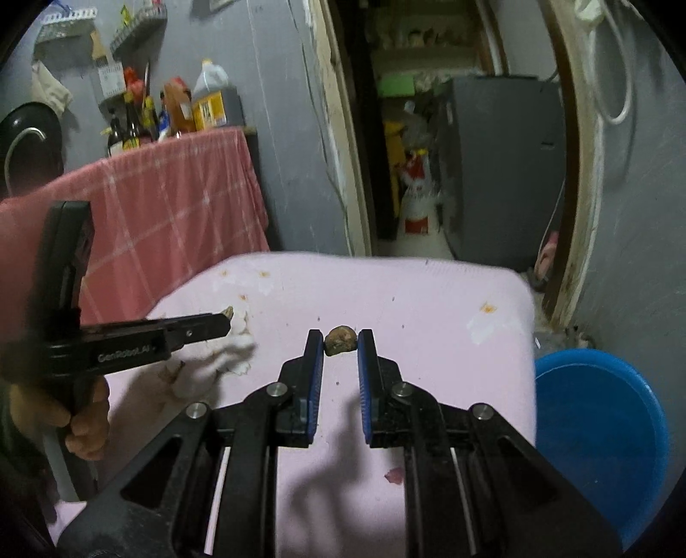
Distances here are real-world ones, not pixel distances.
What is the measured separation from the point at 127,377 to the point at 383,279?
0.986ft

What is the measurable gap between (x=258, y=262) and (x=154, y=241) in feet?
0.633

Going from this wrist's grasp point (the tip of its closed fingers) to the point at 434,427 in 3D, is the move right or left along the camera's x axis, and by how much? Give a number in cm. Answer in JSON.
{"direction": "right", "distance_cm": 2.4}

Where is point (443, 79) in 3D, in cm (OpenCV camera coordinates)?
(69.6, -128.3, 129.5)

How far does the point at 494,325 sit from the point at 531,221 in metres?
0.985

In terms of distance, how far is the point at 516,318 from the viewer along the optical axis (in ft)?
0.596

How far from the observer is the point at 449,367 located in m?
0.158

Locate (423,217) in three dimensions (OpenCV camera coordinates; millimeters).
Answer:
(508, -329, 1491)

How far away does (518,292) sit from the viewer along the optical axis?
0.706 ft

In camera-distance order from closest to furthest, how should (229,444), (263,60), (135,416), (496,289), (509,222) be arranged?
1. (229,444)
2. (135,416)
3. (496,289)
4. (263,60)
5. (509,222)

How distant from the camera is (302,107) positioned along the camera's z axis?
1.859 ft

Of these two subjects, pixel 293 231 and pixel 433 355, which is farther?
pixel 293 231

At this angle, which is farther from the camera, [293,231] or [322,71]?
[293,231]

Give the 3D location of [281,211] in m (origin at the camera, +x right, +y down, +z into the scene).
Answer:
(-0.163, -0.175, 0.732)

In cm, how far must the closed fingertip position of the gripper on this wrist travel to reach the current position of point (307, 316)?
13.0

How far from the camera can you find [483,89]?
0.656 metres

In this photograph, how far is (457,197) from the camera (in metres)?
0.991

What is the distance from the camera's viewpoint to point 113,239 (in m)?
0.281

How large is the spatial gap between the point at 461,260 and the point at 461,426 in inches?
44.10

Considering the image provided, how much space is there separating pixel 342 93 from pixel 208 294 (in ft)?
1.842

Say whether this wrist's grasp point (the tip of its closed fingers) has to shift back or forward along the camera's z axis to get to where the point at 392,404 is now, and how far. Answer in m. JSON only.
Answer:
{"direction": "back", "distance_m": 0.058}

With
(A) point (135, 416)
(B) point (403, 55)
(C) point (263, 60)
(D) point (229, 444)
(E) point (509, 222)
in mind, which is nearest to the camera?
(D) point (229, 444)

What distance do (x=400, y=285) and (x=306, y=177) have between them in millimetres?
506

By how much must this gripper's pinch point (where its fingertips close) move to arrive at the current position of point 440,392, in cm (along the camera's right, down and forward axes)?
(6.3, 3.8, 1.3)

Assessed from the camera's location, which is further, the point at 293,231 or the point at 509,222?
the point at 509,222

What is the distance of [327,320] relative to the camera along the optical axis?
24.1cm

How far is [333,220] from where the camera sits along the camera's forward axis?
715 millimetres
